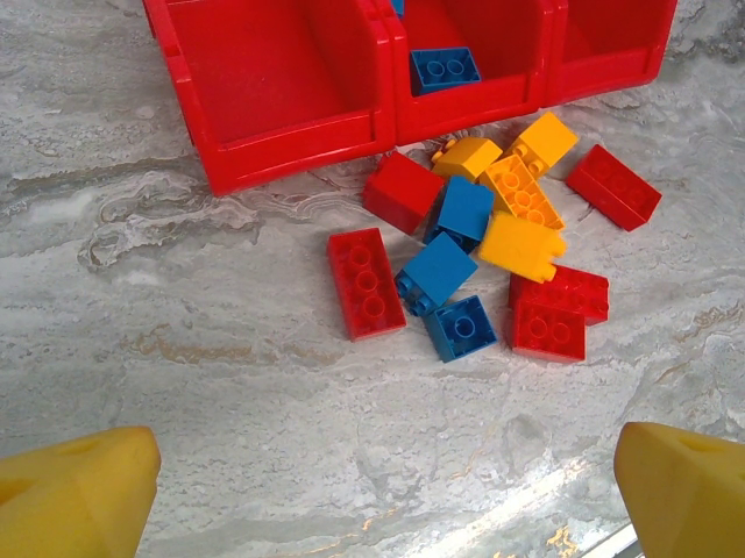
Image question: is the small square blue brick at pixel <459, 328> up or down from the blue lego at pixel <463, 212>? Down.
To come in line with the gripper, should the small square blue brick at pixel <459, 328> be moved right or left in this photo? Left.
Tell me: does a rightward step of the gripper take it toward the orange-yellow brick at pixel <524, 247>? Yep.
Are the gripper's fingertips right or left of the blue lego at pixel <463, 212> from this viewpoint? Left.
